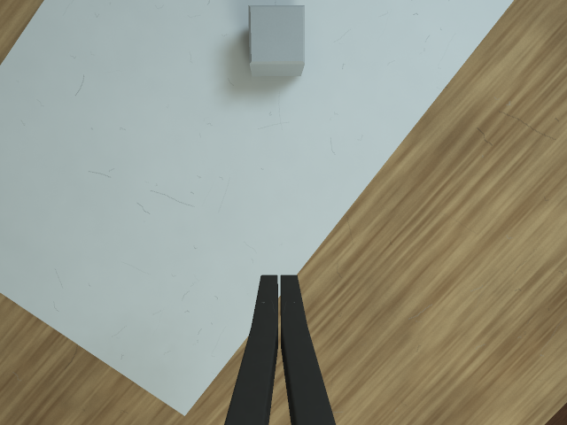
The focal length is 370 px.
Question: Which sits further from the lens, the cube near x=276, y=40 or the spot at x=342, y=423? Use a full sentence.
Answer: Between the spot at x=342, y=423 and the cube near x=276, y=40, the one lying at greater depth is the spot at x=342, y=423.

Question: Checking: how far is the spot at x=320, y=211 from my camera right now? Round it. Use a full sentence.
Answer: In camera coordinates, the spot at x=320, y=211 has a depth of 25 centimeters.

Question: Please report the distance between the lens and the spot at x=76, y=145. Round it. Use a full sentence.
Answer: Judging by eye, the spot at x=76, y=145 is 24 centimeters from the camera.

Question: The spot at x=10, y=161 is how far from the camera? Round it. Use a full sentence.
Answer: The scene depth at the spot at x=10, y=161 is 24 centimeters.

